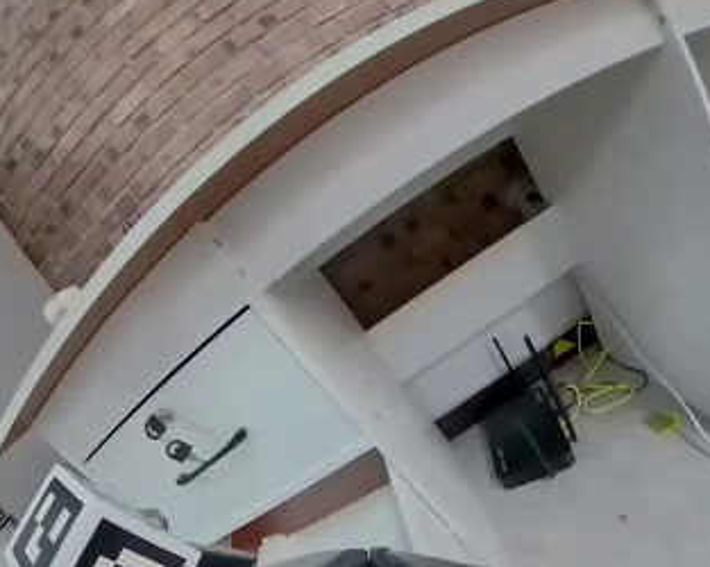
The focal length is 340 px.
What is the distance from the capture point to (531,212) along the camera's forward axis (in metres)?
0.844

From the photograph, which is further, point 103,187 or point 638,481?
point 103,187

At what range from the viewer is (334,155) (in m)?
0.283

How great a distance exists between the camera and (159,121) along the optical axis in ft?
2.482

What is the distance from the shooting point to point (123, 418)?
29.8cm

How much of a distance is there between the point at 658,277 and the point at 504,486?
0.521 meters

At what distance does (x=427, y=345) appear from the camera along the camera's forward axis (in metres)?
0.742

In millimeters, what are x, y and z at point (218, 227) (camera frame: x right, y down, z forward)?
(-112, -49, 286)

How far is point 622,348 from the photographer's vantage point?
0.704 m

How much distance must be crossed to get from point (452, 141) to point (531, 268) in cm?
54.3

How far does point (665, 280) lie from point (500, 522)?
561 mm

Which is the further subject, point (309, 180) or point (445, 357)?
point (445, 357)

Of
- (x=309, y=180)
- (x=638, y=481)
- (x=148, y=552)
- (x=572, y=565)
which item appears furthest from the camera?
(x=638, y=481)

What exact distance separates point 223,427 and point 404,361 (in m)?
0.502

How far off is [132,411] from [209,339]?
12.9 cm

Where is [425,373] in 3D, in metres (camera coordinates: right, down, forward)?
(0.177, 0.218, 0.826)

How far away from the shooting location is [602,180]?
522 mm

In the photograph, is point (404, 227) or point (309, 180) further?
point (404, 227)

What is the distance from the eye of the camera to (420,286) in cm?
86.0

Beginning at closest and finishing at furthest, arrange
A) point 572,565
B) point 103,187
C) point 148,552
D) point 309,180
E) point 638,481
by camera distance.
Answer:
point 148,552 → point 309,180 → point 572,565 → point 638,481 → point 103,187

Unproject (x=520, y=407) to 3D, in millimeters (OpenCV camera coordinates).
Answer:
(427, 298, 783)

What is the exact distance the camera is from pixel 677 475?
0.415 metres

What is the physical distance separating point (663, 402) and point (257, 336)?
824 mm
